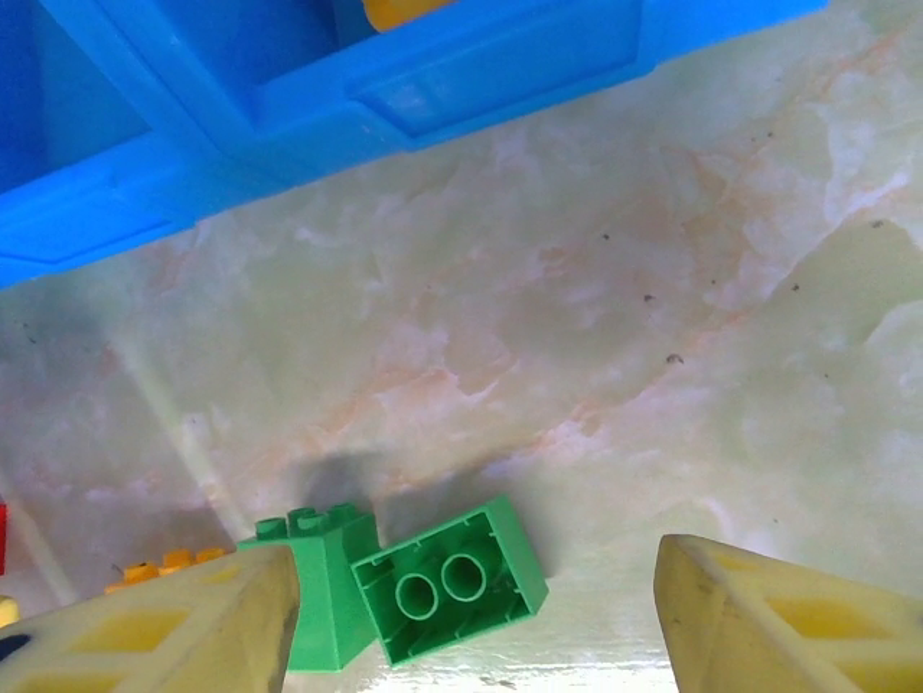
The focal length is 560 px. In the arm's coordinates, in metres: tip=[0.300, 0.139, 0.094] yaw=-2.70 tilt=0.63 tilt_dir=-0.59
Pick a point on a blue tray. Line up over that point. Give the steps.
Blue tray: at (361, 87)
Where the gripper would land: (571, 490)
Error right in the picture ~ -0.037 m
Error up in the picture ~ 0.105 m
Picture right, in the arm's axes = (cos(yaw), sin(yaw)) = (cos(-2.70), sin(-2.70)) = (-0.904, -0.427)
Picture up, in the arm's axes = (-sin(yaw), cos(yaw)) = (0.427, -0.904)
Move = error right * picture right + error up * picture up = -0.037 * (-0.904, -0.427) + 0.105 * (0.427, -0.904) = (0.078, -0.079) m
New position = tip + move = (0.300, 0.139) + (0.078, -0.079) = (0.378, 0.060) m
Distance to move = sqrt(0.078**2 + (-0.079)**2) = 0.111 m
Lined up already (within 0.02 m)? 0.111 >= 0.02, so no
